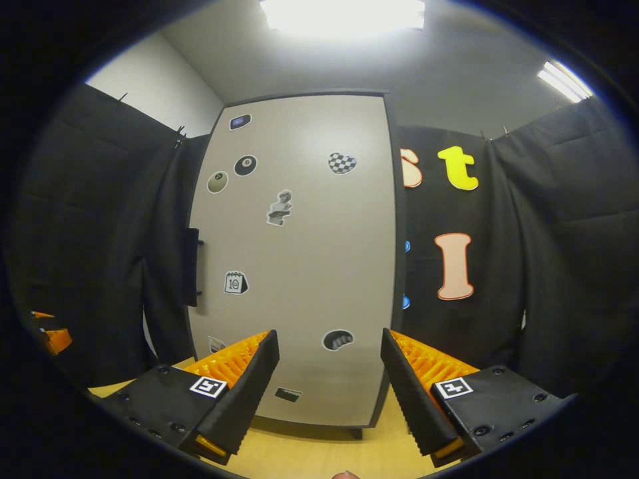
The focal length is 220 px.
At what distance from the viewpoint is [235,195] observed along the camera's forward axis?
0.35 meters

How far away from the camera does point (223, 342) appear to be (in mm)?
325

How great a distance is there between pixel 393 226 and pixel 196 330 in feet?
1.41

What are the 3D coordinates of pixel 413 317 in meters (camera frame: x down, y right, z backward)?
(0.346, 0.368, -0.728)

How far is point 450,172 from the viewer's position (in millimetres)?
815

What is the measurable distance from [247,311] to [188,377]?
0.28m

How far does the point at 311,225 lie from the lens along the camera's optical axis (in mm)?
327

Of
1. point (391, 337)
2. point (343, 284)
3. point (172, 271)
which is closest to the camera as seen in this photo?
point (391, 337)

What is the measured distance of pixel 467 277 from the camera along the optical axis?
697 mm

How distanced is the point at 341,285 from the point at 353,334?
0.09 m

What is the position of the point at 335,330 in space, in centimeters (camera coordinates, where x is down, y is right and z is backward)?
(15.7, 2.3, -29.6)

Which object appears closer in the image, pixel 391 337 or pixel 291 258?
pixel 391 337

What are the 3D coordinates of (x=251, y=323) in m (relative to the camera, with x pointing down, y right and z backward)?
(0.159, -0.115, -0.320)

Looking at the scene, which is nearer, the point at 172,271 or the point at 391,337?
the point at 391,337

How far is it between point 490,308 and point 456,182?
0.65 metres

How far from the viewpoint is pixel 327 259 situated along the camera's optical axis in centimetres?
31.6

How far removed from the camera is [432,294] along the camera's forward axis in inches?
28.61

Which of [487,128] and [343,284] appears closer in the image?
[343,284]

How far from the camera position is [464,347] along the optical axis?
24.40 inches

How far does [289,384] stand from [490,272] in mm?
843

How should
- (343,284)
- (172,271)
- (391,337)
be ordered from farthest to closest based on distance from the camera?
(172,271) → (343,284) → (391,337)

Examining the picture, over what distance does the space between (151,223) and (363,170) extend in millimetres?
952

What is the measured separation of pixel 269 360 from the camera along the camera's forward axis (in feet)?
0.39
